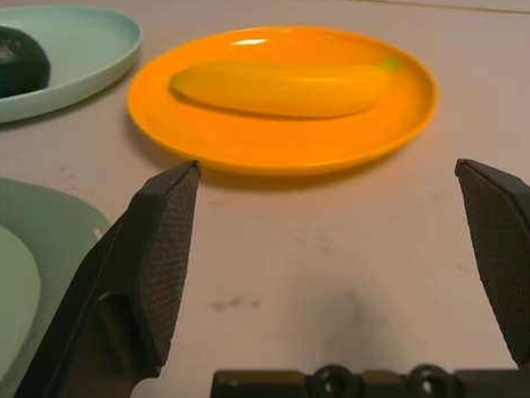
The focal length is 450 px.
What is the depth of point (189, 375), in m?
0.153
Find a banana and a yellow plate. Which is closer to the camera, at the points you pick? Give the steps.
Banana: pixel (258, 87), depth ~ 28.5 cm
Yellow plate: pixel (237, 143), depth ~ 25.6 cm
Comparison: 25.6 < 28.5
Closer: yellow plate
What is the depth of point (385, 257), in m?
0.198
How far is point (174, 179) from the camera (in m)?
0.112
